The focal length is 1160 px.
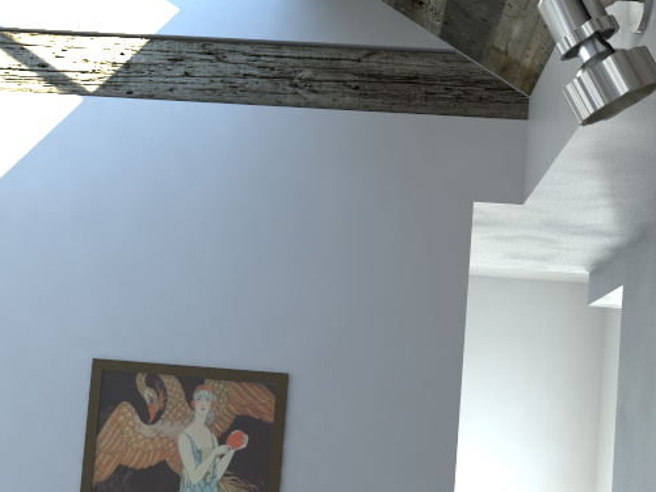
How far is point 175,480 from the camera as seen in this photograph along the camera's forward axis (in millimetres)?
4208

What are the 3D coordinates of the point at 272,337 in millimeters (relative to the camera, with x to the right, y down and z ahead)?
(-207, 340, 4291)

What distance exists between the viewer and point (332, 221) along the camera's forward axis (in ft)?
14.3

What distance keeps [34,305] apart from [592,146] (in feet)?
6.96

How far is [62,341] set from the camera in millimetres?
4305

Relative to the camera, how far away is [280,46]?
14.8 ft

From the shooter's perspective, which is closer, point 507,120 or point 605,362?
point 507,120

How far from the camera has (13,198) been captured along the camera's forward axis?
4.40m

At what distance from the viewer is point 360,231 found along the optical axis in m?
4.35

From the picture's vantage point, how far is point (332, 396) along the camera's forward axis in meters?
4.25

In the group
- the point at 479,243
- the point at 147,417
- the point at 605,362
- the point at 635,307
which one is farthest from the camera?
the point at 605,362

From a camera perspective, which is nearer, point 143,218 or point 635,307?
point 143,218

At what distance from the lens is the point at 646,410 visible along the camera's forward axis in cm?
446

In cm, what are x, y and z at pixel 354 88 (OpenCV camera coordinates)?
(10, -59, 446)

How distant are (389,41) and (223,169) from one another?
2.58 ft

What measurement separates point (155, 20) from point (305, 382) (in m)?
1.50

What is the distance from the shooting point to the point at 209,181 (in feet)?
14.4

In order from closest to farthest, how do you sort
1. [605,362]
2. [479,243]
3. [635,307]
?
[635,307]
[479,243]
[605,362]

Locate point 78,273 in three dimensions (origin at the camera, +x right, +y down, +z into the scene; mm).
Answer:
(-944, 103, 4346)

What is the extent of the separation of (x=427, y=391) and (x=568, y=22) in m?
1.98

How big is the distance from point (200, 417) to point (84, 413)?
435 mm

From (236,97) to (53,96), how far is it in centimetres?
71

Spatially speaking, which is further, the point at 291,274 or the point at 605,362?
the point at 605,362
